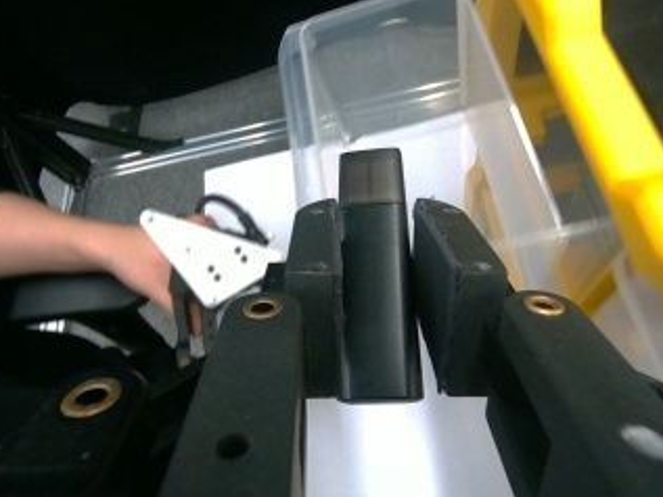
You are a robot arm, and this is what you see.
[INFO] viewer distance to pixel [262, 358] (cm): 6
[INFO] pixel [178, 109] depth estimate (cm): 152
[INFO] depth reading for pixel [471, 274] (cm): 7
